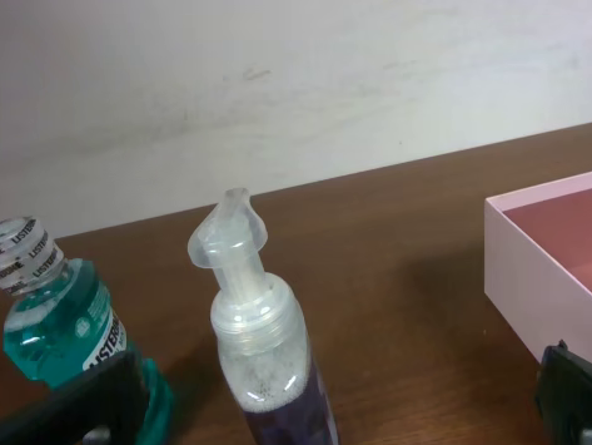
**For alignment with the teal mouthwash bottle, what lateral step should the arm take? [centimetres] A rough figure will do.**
15 to the left

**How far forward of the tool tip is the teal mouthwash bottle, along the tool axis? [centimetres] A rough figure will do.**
10

